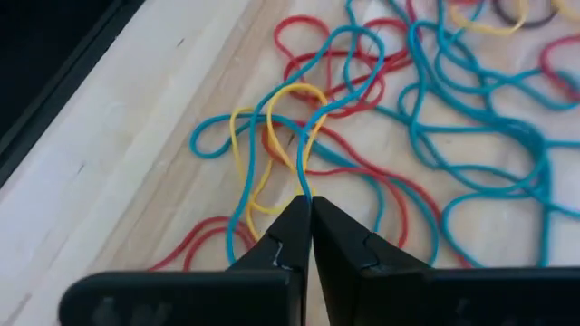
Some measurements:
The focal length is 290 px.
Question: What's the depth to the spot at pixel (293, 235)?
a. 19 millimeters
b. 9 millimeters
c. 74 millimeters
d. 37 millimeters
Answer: c. 74 millimeters

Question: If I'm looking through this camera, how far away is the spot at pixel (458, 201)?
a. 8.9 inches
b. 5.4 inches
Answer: b. 5.4 inches

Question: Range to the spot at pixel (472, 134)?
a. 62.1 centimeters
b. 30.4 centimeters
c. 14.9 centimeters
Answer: c. 14.9 centimeters

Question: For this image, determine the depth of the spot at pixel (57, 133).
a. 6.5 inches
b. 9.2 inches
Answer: a. 6.5 inches

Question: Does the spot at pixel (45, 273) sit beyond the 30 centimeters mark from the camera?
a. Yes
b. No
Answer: b. No

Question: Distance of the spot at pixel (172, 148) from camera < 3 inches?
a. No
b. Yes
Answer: a. No

